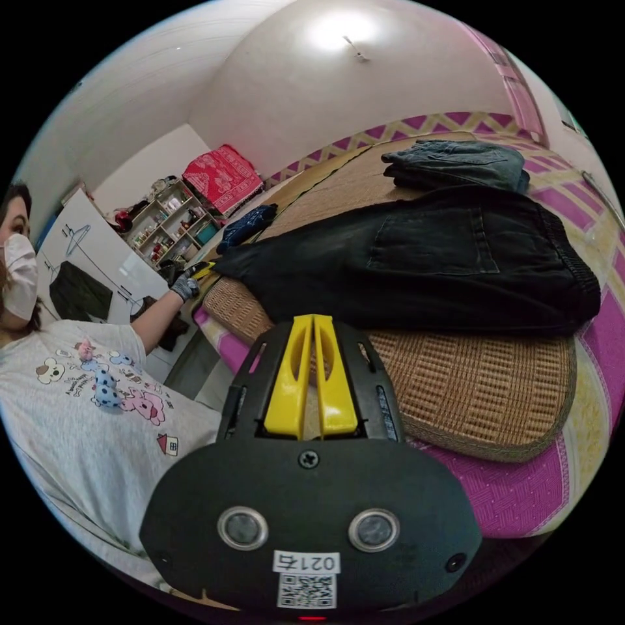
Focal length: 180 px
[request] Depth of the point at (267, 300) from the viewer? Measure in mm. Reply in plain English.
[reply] The camera is 397 millimeters from the point at (267, 300).
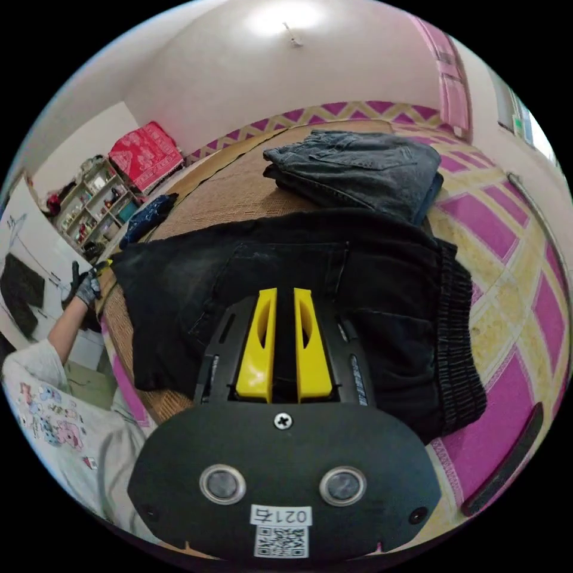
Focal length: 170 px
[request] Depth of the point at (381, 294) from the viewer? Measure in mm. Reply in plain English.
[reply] The camera is 165 millimeters from the point at (381, 294).
